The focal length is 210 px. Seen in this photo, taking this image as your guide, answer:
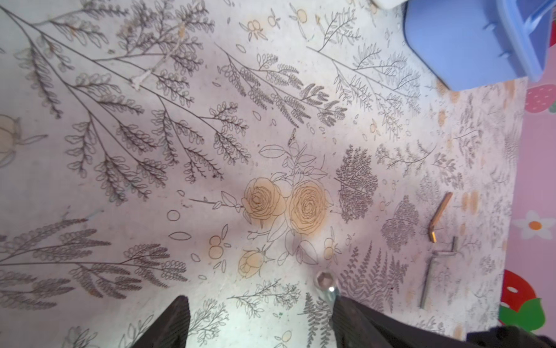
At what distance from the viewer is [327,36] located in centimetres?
17.0

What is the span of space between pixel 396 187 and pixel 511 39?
0.141 metres

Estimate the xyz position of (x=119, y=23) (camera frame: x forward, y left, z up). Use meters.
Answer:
(0.094, 0.073, 0.064)

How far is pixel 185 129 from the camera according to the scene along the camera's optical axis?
4.35 inches

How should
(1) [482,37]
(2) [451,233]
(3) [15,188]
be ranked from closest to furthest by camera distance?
(3) [15,188] → (1) [482,37] → (2) [451,233]

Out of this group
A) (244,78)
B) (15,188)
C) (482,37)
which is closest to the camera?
(15,188)

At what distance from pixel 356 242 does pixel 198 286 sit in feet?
0.466

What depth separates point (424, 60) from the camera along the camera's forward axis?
0.246 metres

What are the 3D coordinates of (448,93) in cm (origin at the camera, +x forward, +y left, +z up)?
(29.6, -21.8, 9.6)

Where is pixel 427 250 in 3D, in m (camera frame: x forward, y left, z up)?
(0.277, -0.187, -0.091)

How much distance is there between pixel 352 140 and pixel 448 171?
205 millimetres

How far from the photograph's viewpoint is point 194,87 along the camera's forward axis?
0.372 ft

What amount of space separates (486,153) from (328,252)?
1.284 ft

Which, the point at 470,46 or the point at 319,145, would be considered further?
the point at 470,46

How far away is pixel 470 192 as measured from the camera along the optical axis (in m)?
0.355

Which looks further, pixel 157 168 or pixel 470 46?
pixel 470 46

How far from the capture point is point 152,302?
0.332 feet

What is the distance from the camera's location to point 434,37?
0.708 feet

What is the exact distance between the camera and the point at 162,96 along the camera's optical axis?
0.342ft

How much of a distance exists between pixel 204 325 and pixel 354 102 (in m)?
0.191

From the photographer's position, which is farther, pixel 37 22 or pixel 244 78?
pixel 244 78

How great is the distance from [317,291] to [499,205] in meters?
0.494

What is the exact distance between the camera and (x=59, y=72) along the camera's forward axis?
8.2cm
